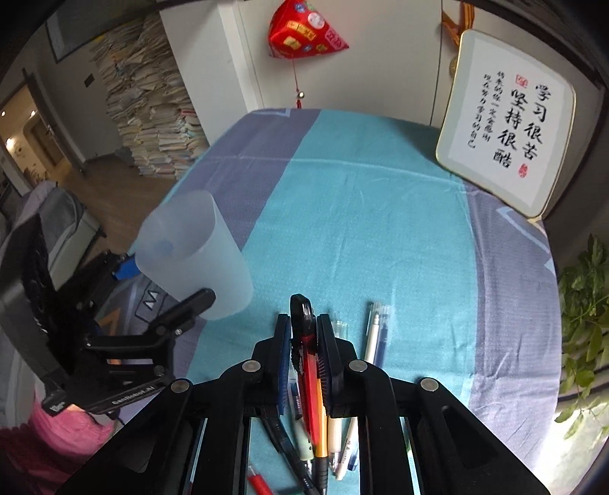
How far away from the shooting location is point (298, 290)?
21.4cm

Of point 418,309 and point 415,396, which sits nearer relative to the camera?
point 415,396

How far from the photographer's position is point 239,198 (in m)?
0.289

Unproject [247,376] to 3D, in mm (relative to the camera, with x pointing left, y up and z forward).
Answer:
(18, -39, 71)

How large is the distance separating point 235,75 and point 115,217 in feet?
4.119

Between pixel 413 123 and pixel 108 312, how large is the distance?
22.68 inches

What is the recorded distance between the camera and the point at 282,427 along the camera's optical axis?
14.9cm

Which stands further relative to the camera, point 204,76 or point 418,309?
point 204,76

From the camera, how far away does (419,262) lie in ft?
0.698

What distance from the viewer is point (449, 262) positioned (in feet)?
0.679

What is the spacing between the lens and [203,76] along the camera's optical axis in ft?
1.700

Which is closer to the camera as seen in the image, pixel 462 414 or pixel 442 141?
pixel 462 414

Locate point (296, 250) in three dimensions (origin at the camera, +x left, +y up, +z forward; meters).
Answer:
(0.006, 0.010, 0.237)

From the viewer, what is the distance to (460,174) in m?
0.262

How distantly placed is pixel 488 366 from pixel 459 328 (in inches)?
1.97

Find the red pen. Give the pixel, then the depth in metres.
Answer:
[306,361], 0.114 metres

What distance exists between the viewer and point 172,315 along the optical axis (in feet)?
0.440
